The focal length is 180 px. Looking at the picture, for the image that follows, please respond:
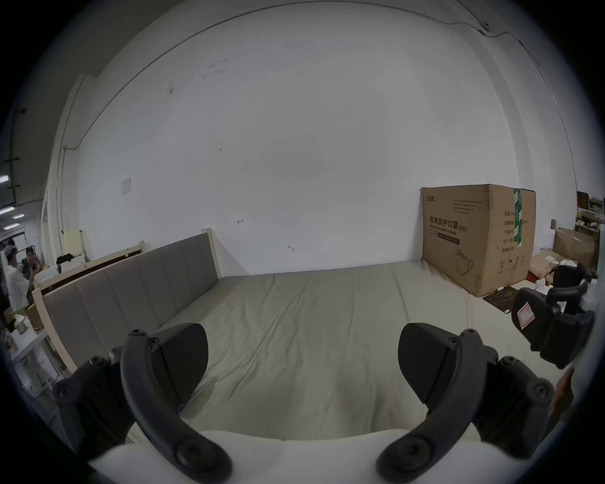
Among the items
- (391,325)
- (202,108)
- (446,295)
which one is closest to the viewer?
(391,325)

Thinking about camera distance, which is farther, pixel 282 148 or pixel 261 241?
pixel 261 241

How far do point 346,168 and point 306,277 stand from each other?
0.732 meters

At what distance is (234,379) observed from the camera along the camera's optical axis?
1.287 ft

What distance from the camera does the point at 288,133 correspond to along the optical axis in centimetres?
103.3

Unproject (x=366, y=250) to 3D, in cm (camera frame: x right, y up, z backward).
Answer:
(42.5, -4.8, -115.0)

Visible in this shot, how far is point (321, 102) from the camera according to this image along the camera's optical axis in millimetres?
959

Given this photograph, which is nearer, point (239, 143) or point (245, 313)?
point (245, 313)

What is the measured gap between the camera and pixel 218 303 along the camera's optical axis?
0.863 meters

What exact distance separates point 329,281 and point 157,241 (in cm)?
154.5

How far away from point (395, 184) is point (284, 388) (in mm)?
1214

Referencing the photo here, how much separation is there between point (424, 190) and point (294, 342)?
117.8cm

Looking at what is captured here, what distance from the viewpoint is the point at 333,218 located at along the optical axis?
3.707 ft

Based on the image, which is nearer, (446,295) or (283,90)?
(446,295)

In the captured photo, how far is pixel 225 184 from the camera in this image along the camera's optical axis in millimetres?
1144

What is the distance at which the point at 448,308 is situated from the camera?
1.762ft

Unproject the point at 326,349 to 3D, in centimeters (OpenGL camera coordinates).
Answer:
(7.4, -33.5, -49.6)

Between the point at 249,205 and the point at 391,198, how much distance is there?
950mm

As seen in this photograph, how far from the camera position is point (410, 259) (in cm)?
113.5

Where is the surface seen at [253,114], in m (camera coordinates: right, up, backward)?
(-0.346, 0.897, -1.018)

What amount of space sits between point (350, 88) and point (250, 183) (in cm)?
98.0

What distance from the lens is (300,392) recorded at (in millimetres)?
350

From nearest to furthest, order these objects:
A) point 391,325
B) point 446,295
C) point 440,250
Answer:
point 391,325 < point 446,295 < point 440,250
